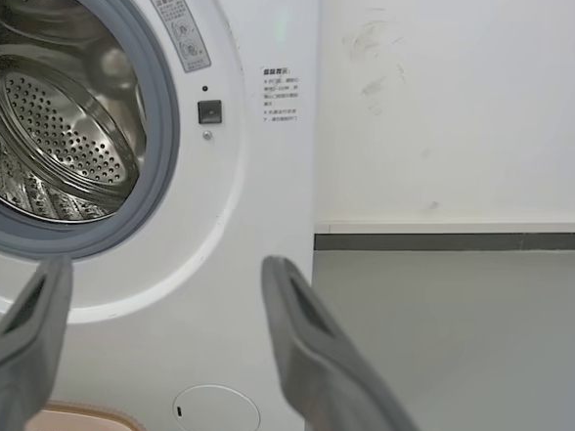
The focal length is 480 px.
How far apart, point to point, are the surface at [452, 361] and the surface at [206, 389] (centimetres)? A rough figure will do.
46
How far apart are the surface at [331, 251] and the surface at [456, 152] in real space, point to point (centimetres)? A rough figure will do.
33
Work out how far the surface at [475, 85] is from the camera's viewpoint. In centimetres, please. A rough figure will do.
103
